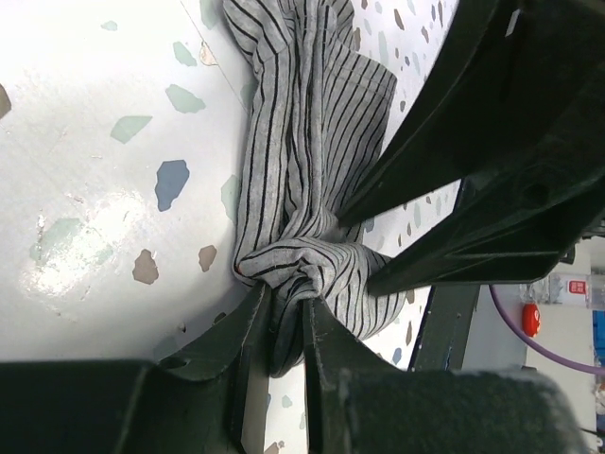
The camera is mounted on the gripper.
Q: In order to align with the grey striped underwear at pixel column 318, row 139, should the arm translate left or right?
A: right
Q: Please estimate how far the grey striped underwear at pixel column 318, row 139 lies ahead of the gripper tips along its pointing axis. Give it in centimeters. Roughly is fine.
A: 5
